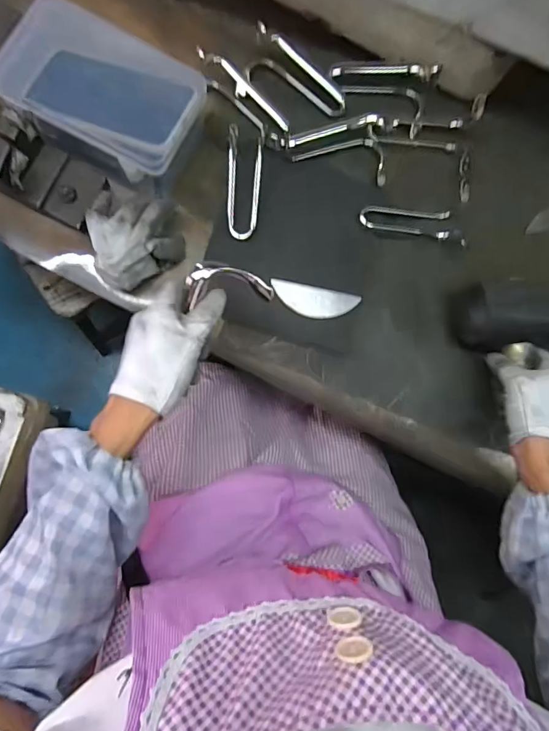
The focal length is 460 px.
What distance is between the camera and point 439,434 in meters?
0.532

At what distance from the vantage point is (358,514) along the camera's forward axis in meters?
0.476

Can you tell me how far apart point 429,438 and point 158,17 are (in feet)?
1.907

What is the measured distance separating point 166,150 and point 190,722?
0.440 metres

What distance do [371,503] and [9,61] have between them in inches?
23.75

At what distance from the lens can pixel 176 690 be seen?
0.223 m

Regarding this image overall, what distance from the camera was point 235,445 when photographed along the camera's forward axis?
22.76 inches

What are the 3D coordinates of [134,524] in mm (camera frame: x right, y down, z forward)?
(-110, 125, 357)

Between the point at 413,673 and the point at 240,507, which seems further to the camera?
the point at 240,507

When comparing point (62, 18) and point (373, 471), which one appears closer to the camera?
point (62, 18)

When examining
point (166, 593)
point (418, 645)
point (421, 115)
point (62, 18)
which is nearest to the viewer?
point (418, 645)

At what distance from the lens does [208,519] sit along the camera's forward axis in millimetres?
459

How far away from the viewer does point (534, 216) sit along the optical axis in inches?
22.56

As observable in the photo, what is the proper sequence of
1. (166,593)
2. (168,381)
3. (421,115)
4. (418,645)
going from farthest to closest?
(421,115)
(168,381)
(166,593)
(418,645)

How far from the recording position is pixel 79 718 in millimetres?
238

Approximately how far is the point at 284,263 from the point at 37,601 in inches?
15.14

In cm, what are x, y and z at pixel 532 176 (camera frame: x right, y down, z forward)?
(32.8, -24.0, 58.2)

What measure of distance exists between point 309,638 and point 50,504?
0.209m

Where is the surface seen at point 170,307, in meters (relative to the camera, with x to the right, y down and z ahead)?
(-0.083, -0.046, 0.366)

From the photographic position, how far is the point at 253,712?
21.5 centimetres

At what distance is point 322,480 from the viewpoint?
0.484 m

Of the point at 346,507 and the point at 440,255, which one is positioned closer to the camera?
the point at 346,507

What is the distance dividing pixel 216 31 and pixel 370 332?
1.307ft
